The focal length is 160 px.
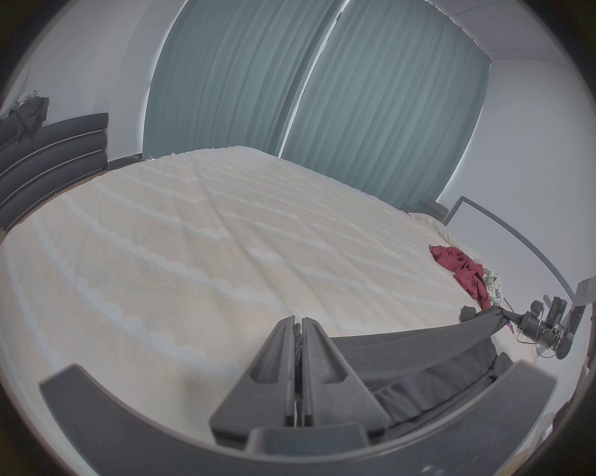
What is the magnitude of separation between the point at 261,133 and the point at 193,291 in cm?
146.8

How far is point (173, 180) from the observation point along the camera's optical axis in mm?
301

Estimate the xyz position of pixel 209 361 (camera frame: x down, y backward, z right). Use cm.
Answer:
(9.7, -9.8, -6.9)

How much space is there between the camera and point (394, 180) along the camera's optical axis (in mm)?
1429

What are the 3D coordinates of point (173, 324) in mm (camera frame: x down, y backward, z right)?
(75, -107, -106)

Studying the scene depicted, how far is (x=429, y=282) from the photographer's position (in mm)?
351

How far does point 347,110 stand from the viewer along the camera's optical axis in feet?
3.63

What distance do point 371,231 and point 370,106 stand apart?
4.309 feet

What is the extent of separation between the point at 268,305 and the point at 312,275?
0.09m

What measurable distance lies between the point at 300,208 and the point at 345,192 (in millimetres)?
526

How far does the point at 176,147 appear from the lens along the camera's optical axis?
127.4 cm

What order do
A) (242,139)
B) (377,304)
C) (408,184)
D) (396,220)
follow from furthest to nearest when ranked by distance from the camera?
(408,184) > (242,139) > (396,220) > (377,304)

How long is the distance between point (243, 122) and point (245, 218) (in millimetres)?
1371

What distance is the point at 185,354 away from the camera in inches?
3.70

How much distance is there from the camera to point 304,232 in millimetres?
318

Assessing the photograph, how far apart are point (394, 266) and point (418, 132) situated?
162.3 centimetres

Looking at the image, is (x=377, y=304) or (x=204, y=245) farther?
(x=377, y=304)

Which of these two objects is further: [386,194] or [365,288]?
[386,194]

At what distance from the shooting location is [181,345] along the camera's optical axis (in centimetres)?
9.8

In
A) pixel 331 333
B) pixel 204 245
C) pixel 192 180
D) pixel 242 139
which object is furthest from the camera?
pixel 242 139

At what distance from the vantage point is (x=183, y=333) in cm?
10.6

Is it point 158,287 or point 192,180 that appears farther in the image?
point 192,180

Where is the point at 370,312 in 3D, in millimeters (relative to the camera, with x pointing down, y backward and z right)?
(106, -203, 103)
